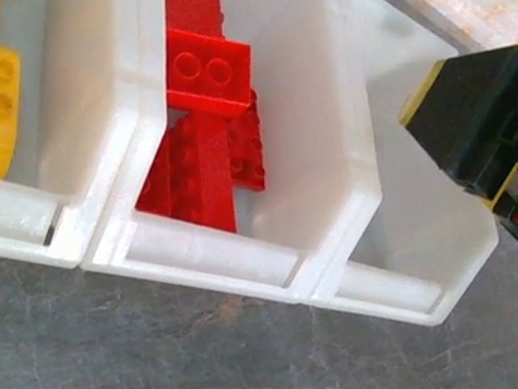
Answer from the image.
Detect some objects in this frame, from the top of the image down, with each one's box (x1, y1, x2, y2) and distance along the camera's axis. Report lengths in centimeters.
- red toy brick: [167, 29, 252, 119], 28.6 cm
- red toy brick: [228, 92, 266, 192], 32.2 cm
- red toy brick: [170, 113, 236, 233], 27.8 cm
- red toy brick: [137, 132, 171, 218], 27.3 cm

